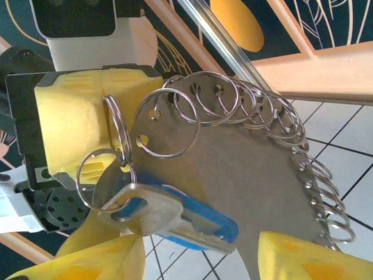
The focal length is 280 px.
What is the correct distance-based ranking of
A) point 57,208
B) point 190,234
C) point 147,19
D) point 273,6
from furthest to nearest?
point 147,19, point 273,6, point 57,208, point 190,234

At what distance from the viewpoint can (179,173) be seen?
0.359ft

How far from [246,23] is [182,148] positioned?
0.606 m

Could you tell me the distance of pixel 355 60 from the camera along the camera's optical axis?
0.461 meters

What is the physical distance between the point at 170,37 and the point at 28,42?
13.39 inches

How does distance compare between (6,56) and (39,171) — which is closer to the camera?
(39,171)

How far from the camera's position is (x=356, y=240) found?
0.329 m

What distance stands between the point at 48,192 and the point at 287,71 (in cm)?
59.2

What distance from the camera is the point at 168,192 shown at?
3.50 inches

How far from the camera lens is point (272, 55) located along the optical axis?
2.152 feet

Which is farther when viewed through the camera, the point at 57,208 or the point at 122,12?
the point at 57,208

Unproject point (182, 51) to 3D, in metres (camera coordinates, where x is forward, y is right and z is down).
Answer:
(0.749, -0.009, -0.239)

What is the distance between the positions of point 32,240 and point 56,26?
748 mm

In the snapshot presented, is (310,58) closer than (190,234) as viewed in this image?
No

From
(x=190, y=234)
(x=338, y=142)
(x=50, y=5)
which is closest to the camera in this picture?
(x=190, y=234)

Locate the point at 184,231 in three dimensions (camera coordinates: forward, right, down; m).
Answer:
(0.102, 0.000, 0.034)

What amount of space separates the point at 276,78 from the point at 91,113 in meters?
0.710

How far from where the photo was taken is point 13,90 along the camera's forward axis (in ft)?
0.491

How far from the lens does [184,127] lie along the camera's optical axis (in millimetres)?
117

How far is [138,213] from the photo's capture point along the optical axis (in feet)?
0.285

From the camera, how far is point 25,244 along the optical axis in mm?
728

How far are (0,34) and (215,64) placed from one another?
52.4cm

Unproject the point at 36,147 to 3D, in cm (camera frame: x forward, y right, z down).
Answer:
(15.9, -8.6, 0.4)
